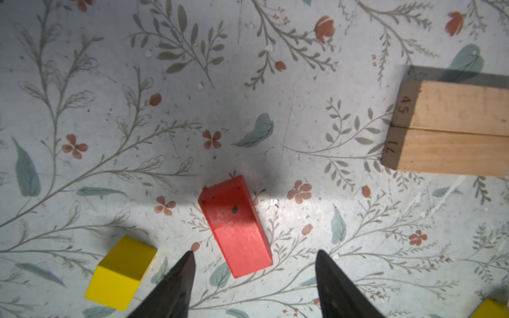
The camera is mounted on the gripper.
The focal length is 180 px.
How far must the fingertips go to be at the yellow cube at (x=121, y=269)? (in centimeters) 8.1
